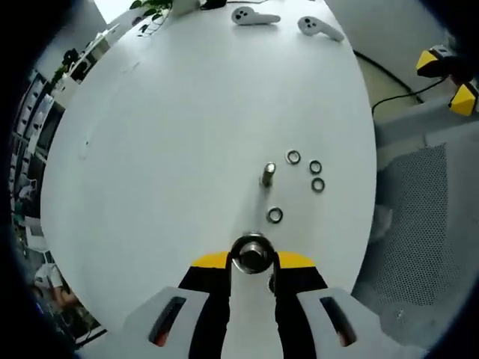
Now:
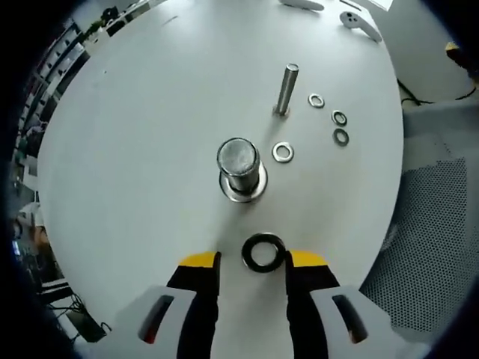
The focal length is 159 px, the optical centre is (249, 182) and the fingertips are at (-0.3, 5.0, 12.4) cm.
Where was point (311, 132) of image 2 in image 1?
[293, 188]
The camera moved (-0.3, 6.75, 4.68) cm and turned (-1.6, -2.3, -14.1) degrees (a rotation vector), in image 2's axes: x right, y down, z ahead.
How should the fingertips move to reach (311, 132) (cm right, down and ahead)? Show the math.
In image 1: (293, 188)
Lens distortion: too large to triangulate
Depth ≈ 14.4 cm
Right of the camera ≈ 6.2 cm
Down from the camera ≈ -5.0 cm
Offset = (right, down, depth) - fingertips = (6.2, -5.0, 14.4) - (-0.3, 5.0, 12.4) = (6.5, -10.0, 2.0) cm
If I closed now, would that point be between the fingertips? no
